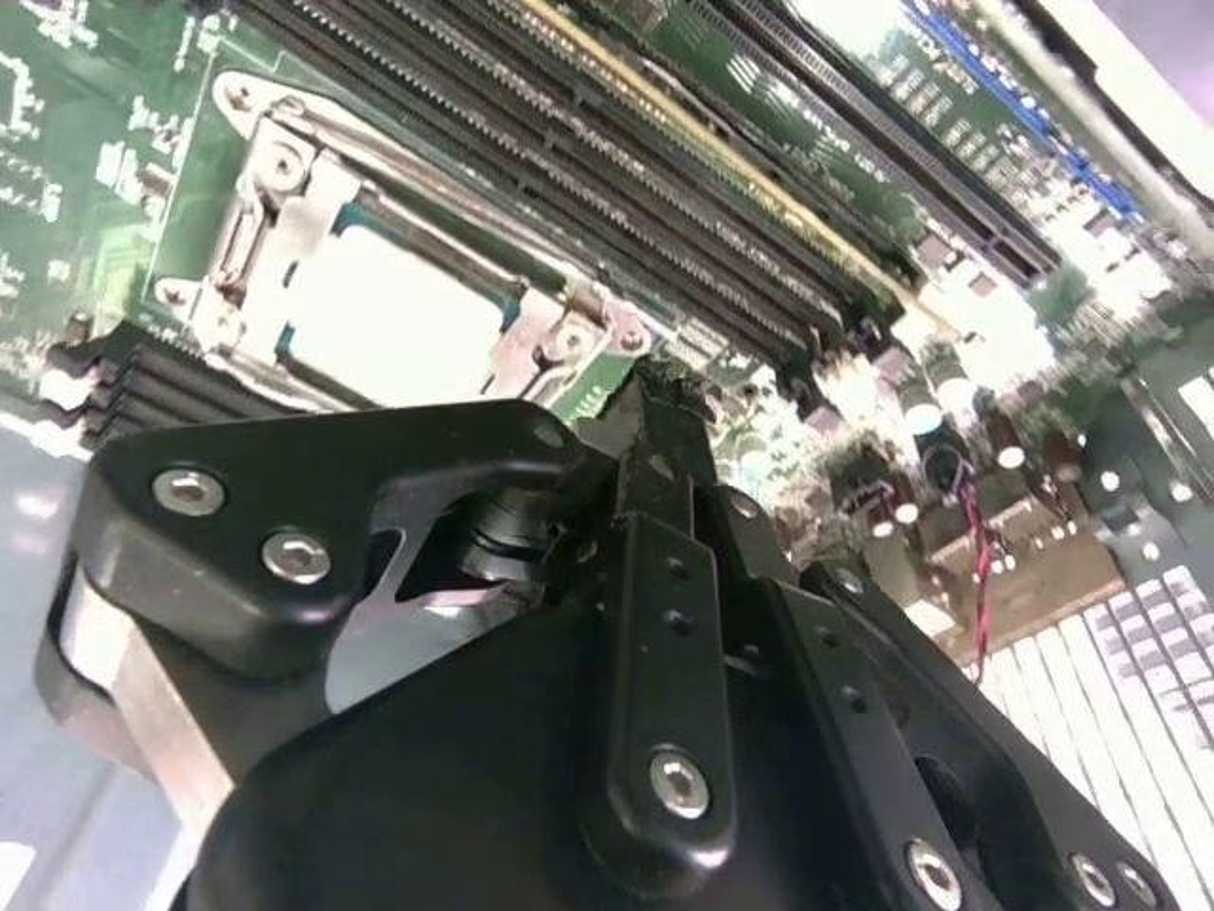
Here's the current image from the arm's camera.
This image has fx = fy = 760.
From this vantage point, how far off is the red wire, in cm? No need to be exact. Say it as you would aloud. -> Eighteen centimetres
